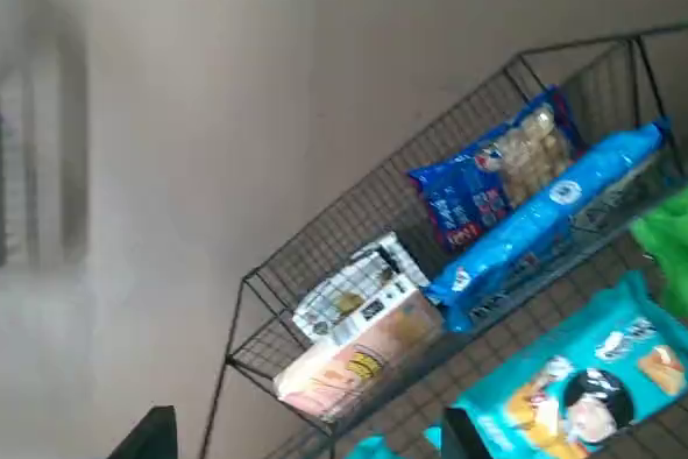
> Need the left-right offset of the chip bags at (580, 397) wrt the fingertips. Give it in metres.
right: 0.114
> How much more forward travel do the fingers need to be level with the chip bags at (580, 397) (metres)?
0.038
